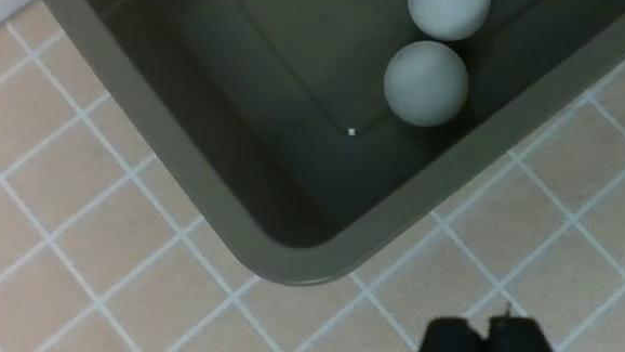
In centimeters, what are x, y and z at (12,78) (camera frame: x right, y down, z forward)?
(-14.3, -4.8, 50.2)

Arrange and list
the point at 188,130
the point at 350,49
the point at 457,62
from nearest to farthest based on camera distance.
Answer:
the point at 188,130, the point at 457,62, the point at 350,49

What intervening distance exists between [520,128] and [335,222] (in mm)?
114

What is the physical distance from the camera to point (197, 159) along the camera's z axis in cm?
37.4

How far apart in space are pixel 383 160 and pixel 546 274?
9.3 cm

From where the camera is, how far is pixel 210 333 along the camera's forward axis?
459 mm

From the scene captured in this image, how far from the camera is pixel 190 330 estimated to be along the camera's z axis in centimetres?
46.0

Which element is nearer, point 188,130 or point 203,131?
point 188,130

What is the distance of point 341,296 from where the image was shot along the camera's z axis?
1.494 feet

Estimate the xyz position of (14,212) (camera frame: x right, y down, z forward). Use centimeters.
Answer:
(-13.7, 1.7, 48.5)

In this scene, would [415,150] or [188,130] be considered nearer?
[188,130]

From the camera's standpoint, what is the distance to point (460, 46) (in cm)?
46.9

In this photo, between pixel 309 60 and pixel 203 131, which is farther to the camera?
pixel 309 60

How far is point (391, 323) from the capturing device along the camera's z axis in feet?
1.47

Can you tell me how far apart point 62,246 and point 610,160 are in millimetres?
260

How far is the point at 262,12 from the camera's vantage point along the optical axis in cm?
48.6

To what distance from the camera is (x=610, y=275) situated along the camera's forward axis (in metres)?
0.44

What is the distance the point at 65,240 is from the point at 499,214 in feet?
0.66

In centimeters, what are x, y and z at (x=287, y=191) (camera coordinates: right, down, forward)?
(-1.1, 0.7, 45.5)

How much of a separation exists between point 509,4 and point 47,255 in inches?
9.78

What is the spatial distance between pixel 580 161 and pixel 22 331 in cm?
26.8

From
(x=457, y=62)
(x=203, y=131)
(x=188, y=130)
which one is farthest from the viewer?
(x=457, y=62)

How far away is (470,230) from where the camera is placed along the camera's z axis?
455 millimetres
